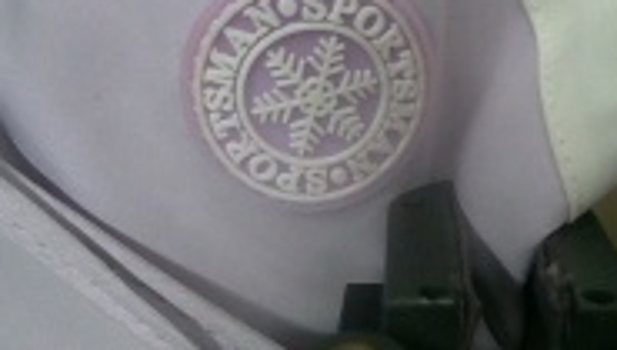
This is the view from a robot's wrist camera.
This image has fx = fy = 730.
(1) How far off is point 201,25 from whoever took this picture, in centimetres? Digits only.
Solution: 8.6
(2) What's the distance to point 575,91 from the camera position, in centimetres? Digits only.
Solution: 8.4
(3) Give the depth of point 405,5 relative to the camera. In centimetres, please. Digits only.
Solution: 8.6
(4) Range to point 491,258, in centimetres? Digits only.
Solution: 9.1
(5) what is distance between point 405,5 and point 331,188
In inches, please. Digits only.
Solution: 0.9
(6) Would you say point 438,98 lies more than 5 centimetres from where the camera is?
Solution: Yes
